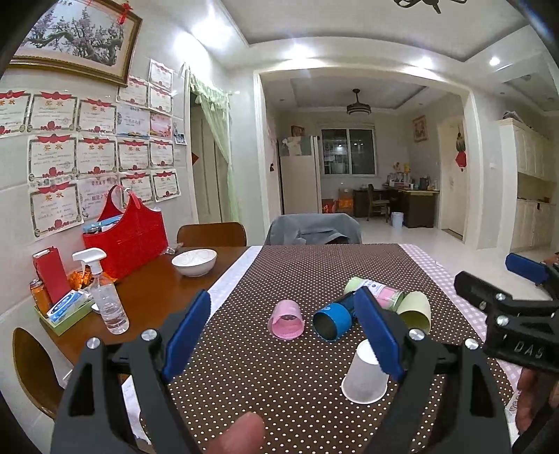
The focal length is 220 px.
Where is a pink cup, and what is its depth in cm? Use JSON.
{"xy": [286, 323], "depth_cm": 40.3}
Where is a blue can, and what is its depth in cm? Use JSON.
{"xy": [332, 320], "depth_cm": 35.3}
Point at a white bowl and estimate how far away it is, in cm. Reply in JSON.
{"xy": [187, 267], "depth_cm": 65.4}
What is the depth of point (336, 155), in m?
4.815
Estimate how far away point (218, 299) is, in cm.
54.9
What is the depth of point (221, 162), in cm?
237.7
